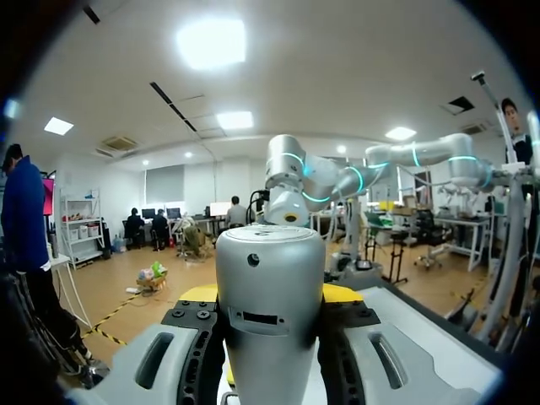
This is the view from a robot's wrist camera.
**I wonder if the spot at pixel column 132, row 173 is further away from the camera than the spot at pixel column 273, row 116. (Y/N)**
Y.

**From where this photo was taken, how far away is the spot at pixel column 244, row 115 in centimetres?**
275

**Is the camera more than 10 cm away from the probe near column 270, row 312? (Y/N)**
N.

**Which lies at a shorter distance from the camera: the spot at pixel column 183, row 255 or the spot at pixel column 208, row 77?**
spot at pixel column 208, row 77

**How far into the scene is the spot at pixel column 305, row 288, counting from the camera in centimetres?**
7

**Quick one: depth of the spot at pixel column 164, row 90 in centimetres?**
161

